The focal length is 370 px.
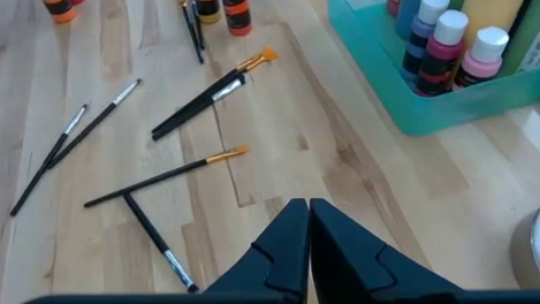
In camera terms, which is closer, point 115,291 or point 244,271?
point 244,271

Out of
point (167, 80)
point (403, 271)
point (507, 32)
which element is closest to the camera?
point (403, 271)

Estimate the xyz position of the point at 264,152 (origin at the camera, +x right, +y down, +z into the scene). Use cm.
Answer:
(-0.6, 0.1, 39.5)

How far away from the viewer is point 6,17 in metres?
0.59

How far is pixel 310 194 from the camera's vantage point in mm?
361

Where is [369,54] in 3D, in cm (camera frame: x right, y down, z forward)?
(11.2, -10.9, 41.8)

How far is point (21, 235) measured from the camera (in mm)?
361

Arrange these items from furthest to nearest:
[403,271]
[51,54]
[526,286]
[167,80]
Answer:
[51,54], [167,80], [526,286], [403,271]

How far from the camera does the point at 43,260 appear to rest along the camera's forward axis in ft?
1.12

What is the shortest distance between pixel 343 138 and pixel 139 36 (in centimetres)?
33.2

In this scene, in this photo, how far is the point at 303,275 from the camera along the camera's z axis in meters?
0.06

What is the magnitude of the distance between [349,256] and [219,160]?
33.0 centimetres

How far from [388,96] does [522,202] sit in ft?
0.54

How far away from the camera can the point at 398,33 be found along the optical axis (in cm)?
49.0

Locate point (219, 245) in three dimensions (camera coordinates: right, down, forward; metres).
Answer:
(-0.045, 0.084, 0.336)

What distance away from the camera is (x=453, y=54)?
14.15 inches

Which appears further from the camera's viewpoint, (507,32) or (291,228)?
(507,32)

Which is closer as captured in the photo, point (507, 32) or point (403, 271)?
point (403, 271)

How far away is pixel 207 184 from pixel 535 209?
0.31 m

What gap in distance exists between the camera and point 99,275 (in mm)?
330

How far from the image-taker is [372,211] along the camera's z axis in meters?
0.34

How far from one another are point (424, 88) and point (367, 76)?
0.07m

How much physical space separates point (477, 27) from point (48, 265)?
45.6cm
